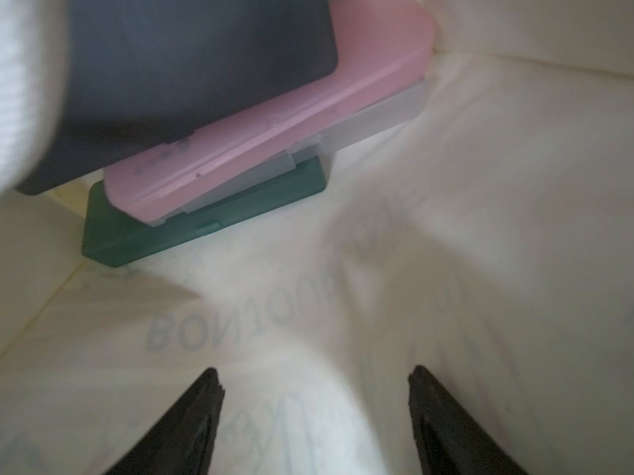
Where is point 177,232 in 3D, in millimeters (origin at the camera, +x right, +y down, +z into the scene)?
(-97, -3, 185)

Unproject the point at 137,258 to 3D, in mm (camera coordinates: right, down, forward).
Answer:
(-134, 15, 200)

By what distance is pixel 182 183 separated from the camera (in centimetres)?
15.1

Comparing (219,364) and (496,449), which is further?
(219,364)

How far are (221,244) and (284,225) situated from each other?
4.6 centimetres

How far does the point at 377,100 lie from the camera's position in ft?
0.477

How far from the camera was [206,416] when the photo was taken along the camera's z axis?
0.273 feet

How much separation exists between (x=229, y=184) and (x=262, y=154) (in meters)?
0.031

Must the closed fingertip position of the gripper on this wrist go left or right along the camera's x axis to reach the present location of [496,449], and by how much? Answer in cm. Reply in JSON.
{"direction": "right", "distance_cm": 4.0}

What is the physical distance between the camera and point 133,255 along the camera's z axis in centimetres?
19.8

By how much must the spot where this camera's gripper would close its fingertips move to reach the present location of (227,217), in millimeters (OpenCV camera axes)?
(-62, -62, 85)

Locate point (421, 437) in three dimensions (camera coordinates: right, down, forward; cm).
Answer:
(3.4, 6.1, 8.7)

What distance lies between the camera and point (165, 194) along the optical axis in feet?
0.507

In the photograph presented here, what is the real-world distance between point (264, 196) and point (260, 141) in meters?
0.039

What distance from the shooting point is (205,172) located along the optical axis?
0.149 m

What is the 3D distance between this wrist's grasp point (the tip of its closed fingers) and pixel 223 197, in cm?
12.4

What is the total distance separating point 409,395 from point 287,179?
12.4 cm

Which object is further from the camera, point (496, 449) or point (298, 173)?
point (298, 173)

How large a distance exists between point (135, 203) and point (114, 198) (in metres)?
0.012

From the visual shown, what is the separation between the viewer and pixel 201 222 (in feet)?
0.594

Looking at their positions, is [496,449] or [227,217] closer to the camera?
[496,449]

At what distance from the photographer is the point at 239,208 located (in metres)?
0.177

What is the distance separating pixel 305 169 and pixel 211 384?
11.8cm

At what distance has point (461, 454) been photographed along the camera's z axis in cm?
6.4
